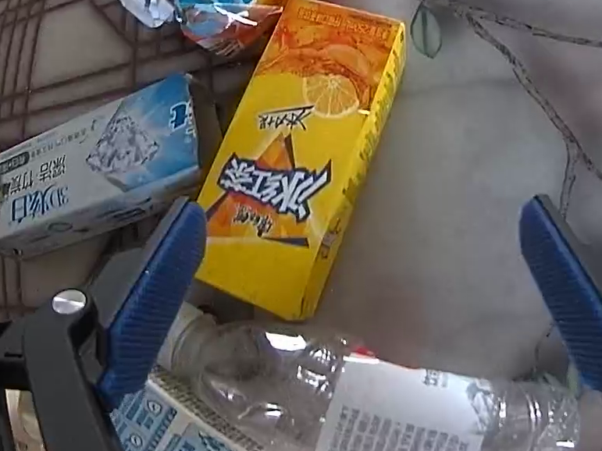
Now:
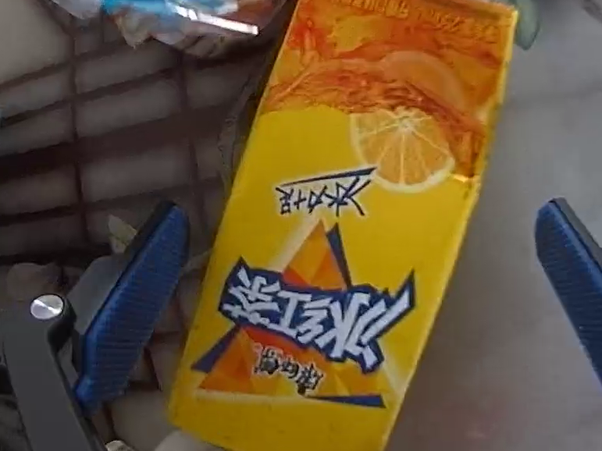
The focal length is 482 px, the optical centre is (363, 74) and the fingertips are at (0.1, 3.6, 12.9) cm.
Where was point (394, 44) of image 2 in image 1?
[331, 40]
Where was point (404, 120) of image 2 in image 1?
[332, 80]
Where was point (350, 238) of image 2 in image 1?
[297, 142]
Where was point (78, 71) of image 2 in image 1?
[138, 69]
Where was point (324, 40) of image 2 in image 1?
[292, 39]
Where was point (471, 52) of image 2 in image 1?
[373, 45]
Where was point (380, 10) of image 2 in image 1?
[324, 22]
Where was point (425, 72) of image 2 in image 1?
[346, 55]
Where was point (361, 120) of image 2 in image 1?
[309, 80]
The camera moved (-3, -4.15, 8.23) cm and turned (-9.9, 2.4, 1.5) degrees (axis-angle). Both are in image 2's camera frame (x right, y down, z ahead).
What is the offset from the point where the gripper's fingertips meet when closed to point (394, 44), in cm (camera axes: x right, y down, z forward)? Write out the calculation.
In image 1: (331, 40)
Lens distortion: small
With the camera's turn undone = (331, 40) rotated by (9.9, -2.4, -1.5) degrees = (307, -45)
Parallax in y = -45 − 44 = -89 px
Pixels from centre = -45 − 74 = -119 px
Depth = (focal length × move down − pixels from centre × move ahead) / parallax = (482 × (-4.15) − (-119) × 8.23) / (-89) = (-2000.3 − (-979.37)) / (-89) = -1020.93 / (-89) = 11.5 cm
Right of the camera = (x − centre x) × depth / focal length = (394 − 363) × 11.5 / 482 = 0.7 cm
Down from the camera = (y − centre y) × depth / focal length = (44 − 74) × 11.5 / 482 = -0.7 cm
Offset = (right, down, depth) − fingertips = (0.7, -0.7, 11.5) − (0.1, 3.6, 12.9) = (0.6, -4.3, -1.4) cm
Would the fingertips close on that exact spot? no
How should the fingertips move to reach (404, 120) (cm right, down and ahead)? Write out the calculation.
In image 1: (332, 80)
Lens distortion: small
With the camera's turn undone = (332, 80) rotated by (9.9, -2.4, -1.5) degrees = (310, -3)
Parallax in y = -3 − 120 = -123 px
Pixels from centre = -3 − 74 = -77 px
Depth = (focal length × move down − pixels from centre × move ahead) / parallax = (482 × (-4.15) − (-77) × 8.23) / (-123) = (-2000.3 − (-633.71)) / (-123) = -1366.59 / (-123) = 11.1 cm
Right of the camera = (x − centre x) × depth / focal length = (404 − 363) × 11.1 / 482 = 0.9 cm
Down from the camera = (y − centre y) × depth / focal length = (120 − 74) × 11.1 / 482 = 1.1 cm
Offset = (right, down, depth) − fingertips = (0.9, 1.1, 11.1) − (0.1, 3.6, 12.9) = (0.8, -2.5, -1.8) cm
Would the fingertips close on that exact spot? no
